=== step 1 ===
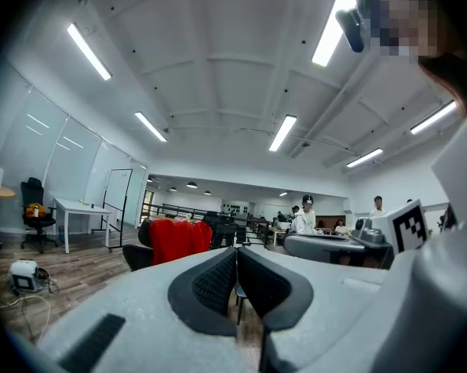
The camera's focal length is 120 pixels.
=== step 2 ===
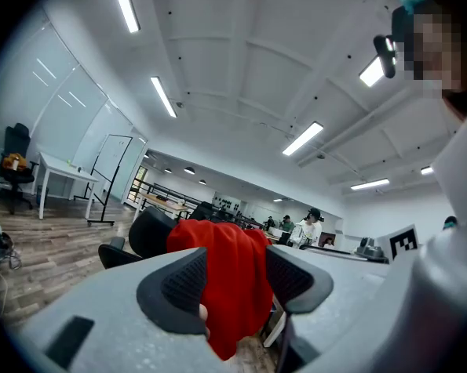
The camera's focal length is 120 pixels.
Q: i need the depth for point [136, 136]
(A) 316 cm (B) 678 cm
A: A
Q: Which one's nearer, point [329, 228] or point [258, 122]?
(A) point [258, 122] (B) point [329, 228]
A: A
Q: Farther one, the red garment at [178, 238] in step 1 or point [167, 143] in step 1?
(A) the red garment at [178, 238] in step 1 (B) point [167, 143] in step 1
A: B
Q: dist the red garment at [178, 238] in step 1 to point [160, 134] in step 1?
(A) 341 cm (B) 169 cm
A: A
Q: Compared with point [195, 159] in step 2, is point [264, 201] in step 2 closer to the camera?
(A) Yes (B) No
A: B
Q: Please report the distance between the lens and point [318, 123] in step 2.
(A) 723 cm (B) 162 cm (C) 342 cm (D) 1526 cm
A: B
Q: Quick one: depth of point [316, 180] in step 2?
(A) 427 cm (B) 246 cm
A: A
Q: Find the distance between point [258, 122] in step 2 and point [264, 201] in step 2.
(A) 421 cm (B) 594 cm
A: A
